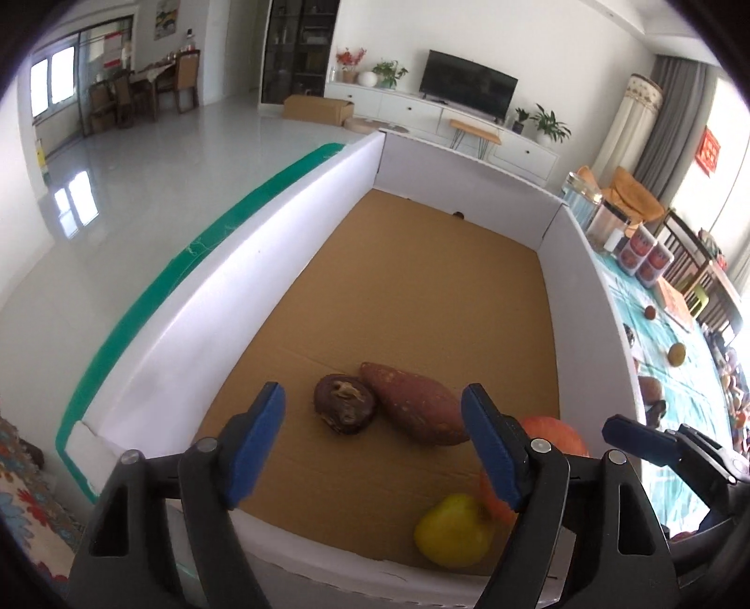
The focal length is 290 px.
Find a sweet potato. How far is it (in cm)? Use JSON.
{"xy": [423, 406], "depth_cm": 18.2}
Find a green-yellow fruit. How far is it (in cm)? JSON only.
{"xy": [454, 533], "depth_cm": 12.2}
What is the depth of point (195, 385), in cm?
15.6
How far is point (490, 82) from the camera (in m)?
1.90
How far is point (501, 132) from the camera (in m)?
2.12
